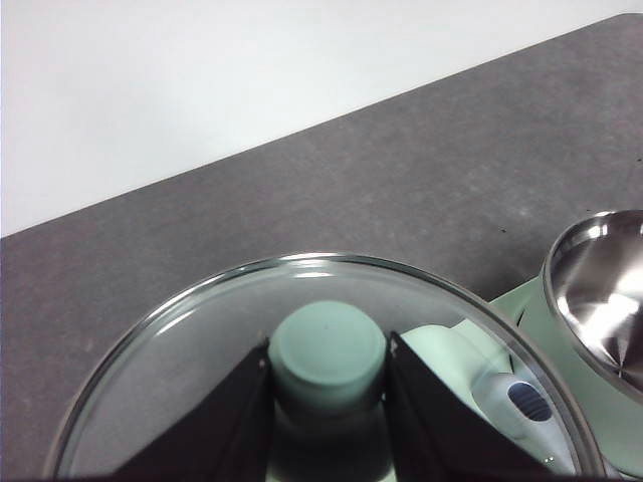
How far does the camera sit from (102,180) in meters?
0.545

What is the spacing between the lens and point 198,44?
497 mm

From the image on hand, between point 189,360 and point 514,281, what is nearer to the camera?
point 189,360

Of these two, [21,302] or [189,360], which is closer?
[189,360]

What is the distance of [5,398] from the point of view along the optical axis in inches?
15.70

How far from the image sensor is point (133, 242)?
51.6cm

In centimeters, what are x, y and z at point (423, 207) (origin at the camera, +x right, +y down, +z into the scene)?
(11.0, -4.0, 53.1)

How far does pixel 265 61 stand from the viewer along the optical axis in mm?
549

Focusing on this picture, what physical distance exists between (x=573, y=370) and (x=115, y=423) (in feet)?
0.802

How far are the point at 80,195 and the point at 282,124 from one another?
0.266m

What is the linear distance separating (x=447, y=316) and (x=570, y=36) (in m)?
0.802

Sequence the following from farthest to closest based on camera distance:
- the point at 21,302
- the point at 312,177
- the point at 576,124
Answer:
1. the point at 576,124
2. the point at 312,177
3. the point at 21,302

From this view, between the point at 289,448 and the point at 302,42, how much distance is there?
533 millimetres

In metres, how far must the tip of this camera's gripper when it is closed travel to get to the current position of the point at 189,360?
0.064

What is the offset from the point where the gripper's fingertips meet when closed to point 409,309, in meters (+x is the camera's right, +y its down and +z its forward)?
(0.029, -0.004, 0.050)

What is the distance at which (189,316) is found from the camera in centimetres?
16.8

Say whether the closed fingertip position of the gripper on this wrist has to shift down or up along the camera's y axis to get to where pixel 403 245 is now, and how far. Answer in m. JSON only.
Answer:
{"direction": "up", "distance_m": 0.025}

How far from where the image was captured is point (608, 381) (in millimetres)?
248

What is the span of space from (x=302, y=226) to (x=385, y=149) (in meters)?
0.172

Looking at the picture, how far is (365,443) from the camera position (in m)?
0.114

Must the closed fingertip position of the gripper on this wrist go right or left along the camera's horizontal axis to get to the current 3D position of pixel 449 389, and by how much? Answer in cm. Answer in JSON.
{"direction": "right", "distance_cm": 2.3}

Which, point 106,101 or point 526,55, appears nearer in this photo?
point 106,101

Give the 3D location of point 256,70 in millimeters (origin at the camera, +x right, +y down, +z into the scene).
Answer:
(-87, -206, 552)

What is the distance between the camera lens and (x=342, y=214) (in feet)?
1.742

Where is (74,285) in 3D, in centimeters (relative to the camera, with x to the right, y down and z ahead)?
(-26.5, 4.6, 47.9)

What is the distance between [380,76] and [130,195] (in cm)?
37.6

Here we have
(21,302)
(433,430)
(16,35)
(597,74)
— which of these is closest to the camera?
(433,430)
